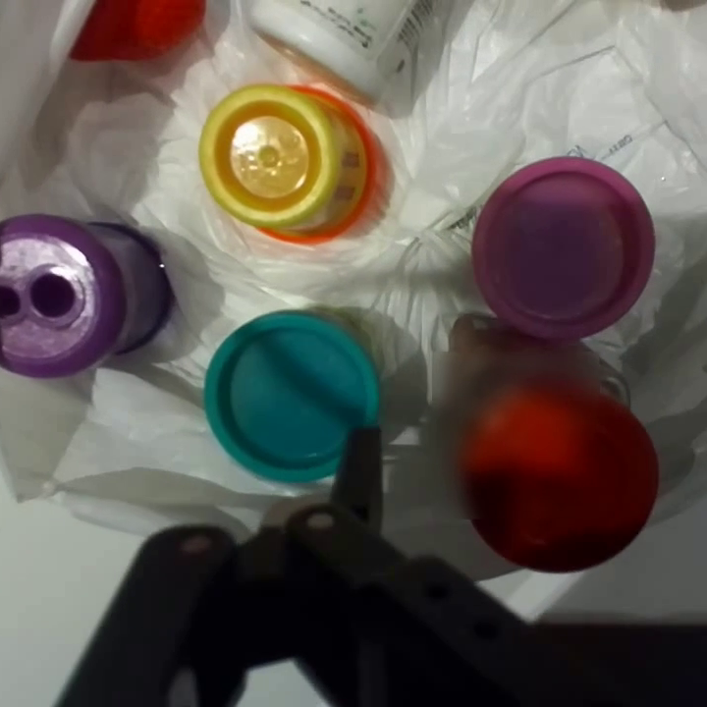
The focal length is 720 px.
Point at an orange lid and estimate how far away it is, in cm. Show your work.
Location: (559, 458)
Edges: (462, 477), (657, 477)
Apparent span = 657 - 462 = 195 px
Physical span ≈ 4.2 cm
Depth = focal length * physical span / apparent span = 720 * 4.2 / 195 = 15.5 cm
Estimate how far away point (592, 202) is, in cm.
20.0
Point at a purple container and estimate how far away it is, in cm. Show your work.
Location: (61, 283)
Edges: (29, 215), (95, 365)
Apparent span = sqrt((95 - 29)^2 + (365 - 215)^2) = 164 px
Physical span ≈ 4.3 cm
Depth = focal length * physical span / apparent span = 720 * 4.3 / 164 = 18.9 cm
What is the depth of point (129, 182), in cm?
24.3
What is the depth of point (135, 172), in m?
0.24
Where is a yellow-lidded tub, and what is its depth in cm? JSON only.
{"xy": [289, 148], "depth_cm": 19.3}
